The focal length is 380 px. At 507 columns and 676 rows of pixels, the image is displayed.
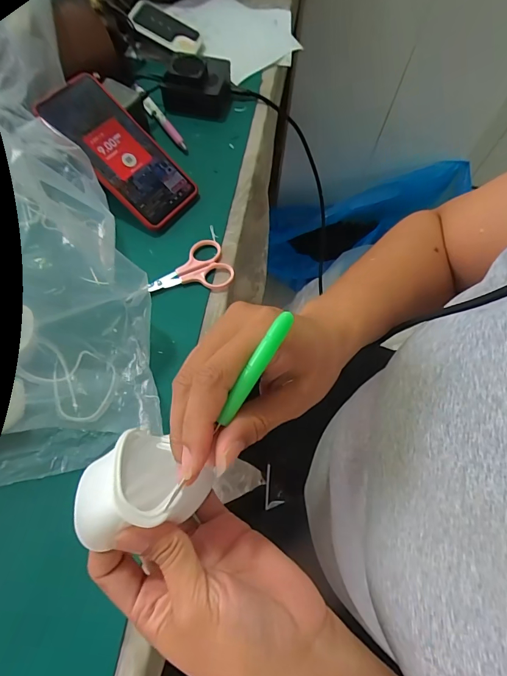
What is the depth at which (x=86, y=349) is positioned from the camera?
35.9cm

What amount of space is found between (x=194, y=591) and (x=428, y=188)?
128.1 cm

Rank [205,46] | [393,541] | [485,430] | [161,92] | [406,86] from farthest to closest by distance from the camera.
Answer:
[406,86] → [205,46] → [161,92] → [393,541] → [485,430]

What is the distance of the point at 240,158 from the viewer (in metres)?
0.476

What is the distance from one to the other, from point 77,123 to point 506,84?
119.8cm

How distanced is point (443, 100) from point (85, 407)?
3.959 feet

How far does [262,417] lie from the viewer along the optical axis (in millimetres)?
191

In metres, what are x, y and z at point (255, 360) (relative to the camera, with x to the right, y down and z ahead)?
(0.001, 0.010, 0.178)

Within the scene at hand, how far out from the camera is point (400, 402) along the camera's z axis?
0.778 ft

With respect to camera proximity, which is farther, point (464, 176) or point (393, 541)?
point (464, 176)

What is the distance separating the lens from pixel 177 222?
0.426 metres

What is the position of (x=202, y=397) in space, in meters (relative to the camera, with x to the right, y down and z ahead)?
(-0.023, 0.027, 0.173)

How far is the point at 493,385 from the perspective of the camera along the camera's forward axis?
0.187 meters

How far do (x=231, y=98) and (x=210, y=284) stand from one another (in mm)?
274

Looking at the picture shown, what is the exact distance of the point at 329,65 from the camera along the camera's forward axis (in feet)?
2.497

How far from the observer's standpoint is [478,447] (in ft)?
0.591

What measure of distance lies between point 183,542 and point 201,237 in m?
0.316

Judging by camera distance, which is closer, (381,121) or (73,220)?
(73,220)

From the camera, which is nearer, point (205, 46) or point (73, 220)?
point (73, 220)

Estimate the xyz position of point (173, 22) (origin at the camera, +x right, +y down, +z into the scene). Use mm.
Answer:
(-111, -439, 527)

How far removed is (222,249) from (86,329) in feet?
0.534

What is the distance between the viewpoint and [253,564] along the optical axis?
0.208m

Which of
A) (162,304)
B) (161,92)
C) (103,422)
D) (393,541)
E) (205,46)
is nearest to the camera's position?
(393,541)
